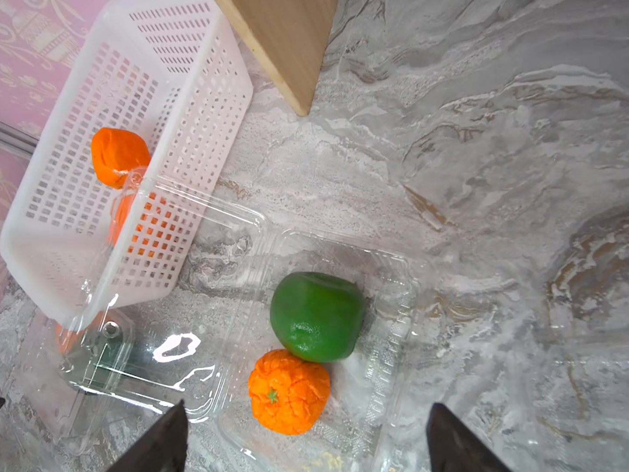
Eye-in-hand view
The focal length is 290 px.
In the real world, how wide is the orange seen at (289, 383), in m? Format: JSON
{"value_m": 0.062}
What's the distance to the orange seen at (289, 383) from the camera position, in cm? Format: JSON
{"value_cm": 21.5}
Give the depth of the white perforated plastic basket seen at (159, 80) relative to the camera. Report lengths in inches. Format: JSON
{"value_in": 18.1}
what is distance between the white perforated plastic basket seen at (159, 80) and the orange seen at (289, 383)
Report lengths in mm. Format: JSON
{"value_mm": 474}
